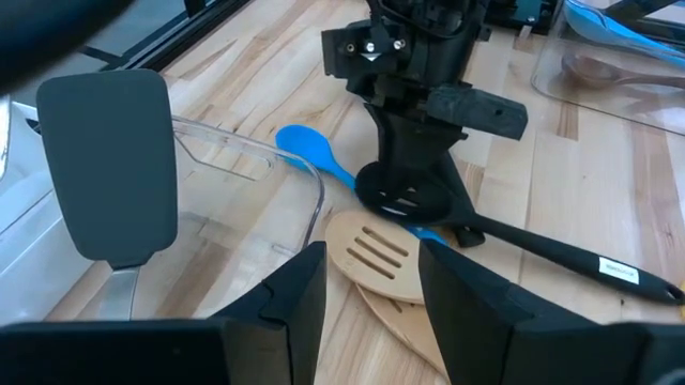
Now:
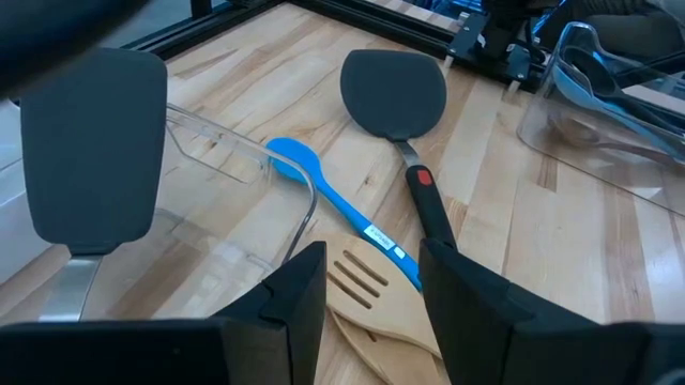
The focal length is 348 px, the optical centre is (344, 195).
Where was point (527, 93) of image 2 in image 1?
[539, 36]
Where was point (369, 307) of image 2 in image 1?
[392, 277]
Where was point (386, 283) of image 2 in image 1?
[407, 254]
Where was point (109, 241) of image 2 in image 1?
[143, 252]
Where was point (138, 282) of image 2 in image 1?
[177, 283]
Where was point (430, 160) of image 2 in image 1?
hidden
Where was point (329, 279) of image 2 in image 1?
[351, 259]
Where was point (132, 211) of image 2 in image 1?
[158, 222]
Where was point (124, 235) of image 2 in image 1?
[154, 246]
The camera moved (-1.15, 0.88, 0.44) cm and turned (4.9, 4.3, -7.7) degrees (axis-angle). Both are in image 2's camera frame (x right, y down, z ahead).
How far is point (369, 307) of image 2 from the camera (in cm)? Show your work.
In image 1: (392, 277)
Lens distortion: small
Without the rotation = (392, 277) rotated by (-4.9, -4.3, 7.7) degrees = (353, 313)
Shift in x = 353 - 369 = -16 px
Pixels from centre = 353 - 344 = 9 px
Depth = (focal length * move right - pixels from centre * move ahead) / shift = (348 * (-1.15) - 9 * 0.44) / (-16) = (-400.2 - 3.96) / (-16) = -404.16 / (-16) = 25.3 cm
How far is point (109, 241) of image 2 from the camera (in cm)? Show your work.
In image 1: (143, 252)
Lens distortion: small
Without the rotation = (143, 252) rotated by (-4.9, -4.3, 7.7) degrees = (95, 255)
Shift in x = 95 - 109 = -14 px
Pixels from centre = 95 - 344 = -249 px
Depth = (focal length * move right - pixels from centre * move ahead) / shift = (348 * (-1.15) - (-249) * 0.44) / (-14) = (-400.2 - (-109.56)) / (-14) = -290.64 / (-14) = 20.8 cm
